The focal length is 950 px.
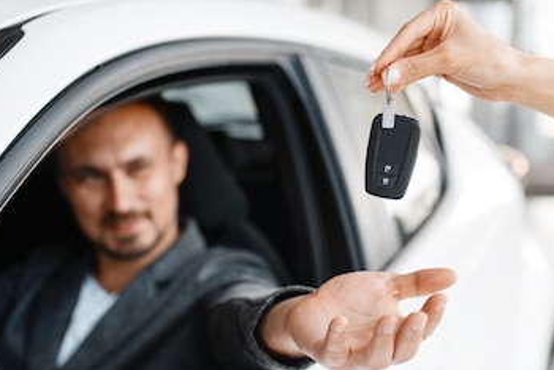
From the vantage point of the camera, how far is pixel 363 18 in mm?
13039

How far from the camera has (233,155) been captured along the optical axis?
2124 millimetres

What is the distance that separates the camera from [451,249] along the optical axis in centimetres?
161

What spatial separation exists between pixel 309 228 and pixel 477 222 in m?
0.39

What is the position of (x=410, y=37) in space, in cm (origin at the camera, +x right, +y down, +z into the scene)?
(14, -16, 101)

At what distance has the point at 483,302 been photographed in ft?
5.33

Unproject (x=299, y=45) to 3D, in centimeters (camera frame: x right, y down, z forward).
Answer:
(4, -23, 157)

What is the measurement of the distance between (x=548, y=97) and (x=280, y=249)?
959 mm

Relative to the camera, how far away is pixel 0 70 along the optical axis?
96cm

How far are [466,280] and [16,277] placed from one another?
2.72 ft

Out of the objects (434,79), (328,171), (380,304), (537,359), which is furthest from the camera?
(434,79)

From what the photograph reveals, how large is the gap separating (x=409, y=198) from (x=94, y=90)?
787 millimetres

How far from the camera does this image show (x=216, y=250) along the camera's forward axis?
1.56 meters

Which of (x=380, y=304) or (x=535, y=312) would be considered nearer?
(x=380, y=304)

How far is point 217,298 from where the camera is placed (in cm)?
144

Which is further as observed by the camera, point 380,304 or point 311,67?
point 311,67

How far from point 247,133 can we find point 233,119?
76 millimetres

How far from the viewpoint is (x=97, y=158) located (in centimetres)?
165

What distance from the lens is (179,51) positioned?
124 centimetres

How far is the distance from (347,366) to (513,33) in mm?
12332

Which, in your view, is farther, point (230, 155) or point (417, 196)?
point (230, 155)

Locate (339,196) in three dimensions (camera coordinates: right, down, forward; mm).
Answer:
(102, 19, 1541)

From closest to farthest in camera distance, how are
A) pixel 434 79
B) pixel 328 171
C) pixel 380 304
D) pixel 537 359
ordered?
pixel 380 304
pixel 328 171
pixel 537 359
pixel 434 79
